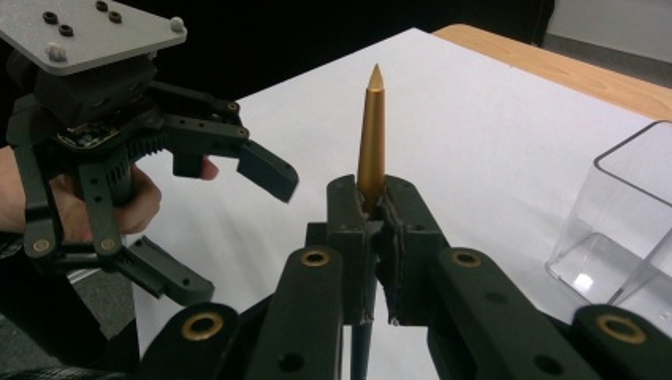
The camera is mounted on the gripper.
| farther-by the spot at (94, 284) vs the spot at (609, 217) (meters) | 1.028 |
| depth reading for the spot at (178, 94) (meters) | 0.210 |
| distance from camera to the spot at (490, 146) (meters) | 0.348 |
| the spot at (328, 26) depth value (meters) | 1.033 |
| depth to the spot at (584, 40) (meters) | 1.564 |
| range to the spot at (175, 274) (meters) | 0.150 |
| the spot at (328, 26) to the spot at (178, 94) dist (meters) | 0.934 |
